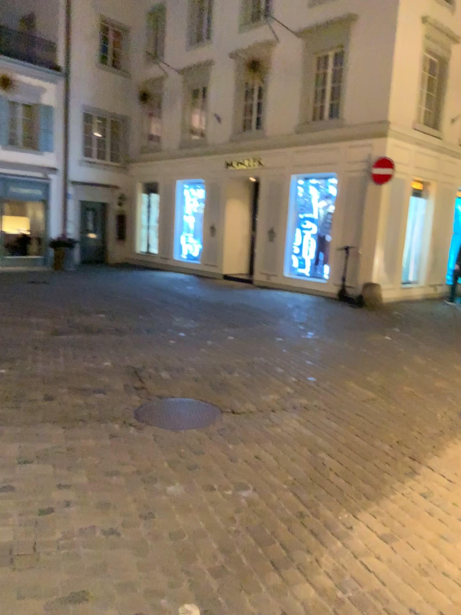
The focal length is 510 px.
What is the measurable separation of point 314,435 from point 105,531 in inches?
74.5

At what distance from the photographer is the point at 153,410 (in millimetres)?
4324

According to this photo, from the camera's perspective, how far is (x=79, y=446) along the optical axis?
3.51 metres

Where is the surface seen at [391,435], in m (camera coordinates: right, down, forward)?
(1.25, 1.03, 3.97)

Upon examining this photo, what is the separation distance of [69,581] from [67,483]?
88cm

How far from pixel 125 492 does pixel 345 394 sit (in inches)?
104

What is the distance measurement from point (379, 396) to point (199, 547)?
2.91 metres

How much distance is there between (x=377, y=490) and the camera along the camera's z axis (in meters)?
3.09

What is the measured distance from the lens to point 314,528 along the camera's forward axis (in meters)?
2.65

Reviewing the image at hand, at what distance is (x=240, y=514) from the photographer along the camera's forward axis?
9.00 feet

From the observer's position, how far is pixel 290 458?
11.5 ft

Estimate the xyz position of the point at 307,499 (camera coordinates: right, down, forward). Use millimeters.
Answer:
(444, 1135, 2939)

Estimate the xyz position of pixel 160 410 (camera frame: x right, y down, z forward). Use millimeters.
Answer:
(-578, 926, 4336)

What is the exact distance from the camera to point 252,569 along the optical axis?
7.54ft

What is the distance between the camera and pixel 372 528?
2.67 meters

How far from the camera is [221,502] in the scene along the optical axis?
9.39 ft
